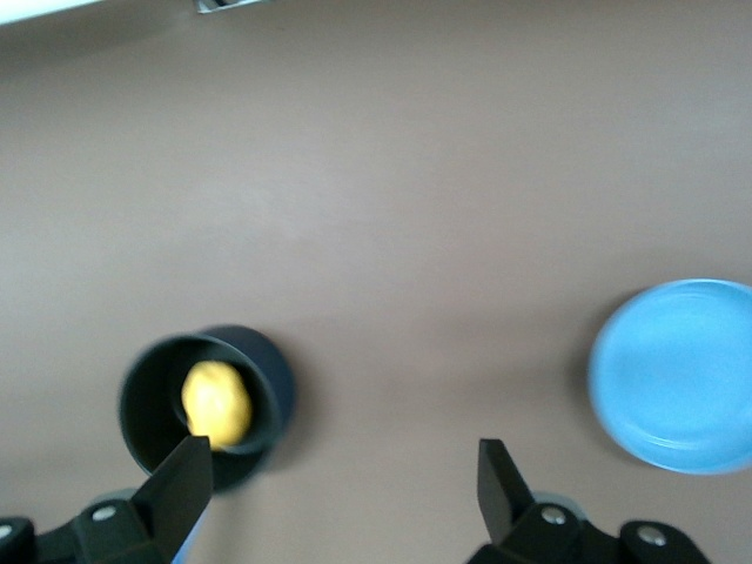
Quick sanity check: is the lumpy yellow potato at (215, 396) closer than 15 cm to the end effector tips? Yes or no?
No

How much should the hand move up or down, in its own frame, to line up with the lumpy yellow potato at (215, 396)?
Down 9.1 cm

